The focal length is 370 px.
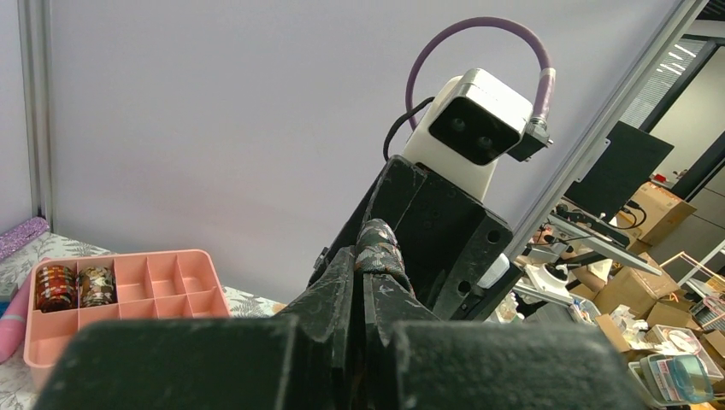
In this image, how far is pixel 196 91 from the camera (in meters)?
0.71

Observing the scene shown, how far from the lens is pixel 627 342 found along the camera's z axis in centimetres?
233.4

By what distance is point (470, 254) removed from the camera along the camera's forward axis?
0.20 m

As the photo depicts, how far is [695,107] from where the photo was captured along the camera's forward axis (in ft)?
13.19

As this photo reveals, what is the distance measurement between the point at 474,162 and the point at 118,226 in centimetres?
90.8

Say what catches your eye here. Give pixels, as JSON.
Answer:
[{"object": "tie", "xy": [379, 245]}]

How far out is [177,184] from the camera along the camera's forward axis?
2.639ft

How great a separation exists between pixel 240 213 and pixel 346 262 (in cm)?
76.8

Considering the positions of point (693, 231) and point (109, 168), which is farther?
point (693, 231)

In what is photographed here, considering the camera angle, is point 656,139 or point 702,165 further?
point 702,165

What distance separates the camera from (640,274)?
2.72m

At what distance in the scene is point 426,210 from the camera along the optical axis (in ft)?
0.70

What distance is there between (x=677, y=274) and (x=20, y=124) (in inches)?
180.79

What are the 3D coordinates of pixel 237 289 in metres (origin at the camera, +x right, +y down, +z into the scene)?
(-0.325, 0.208, 0.939)

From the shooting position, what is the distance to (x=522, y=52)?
669 mm

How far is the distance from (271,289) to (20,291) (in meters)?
0.48

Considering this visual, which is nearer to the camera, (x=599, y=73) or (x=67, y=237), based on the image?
(x=599, y=73)

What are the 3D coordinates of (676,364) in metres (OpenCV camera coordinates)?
(1.806, 0.899, 2.104)
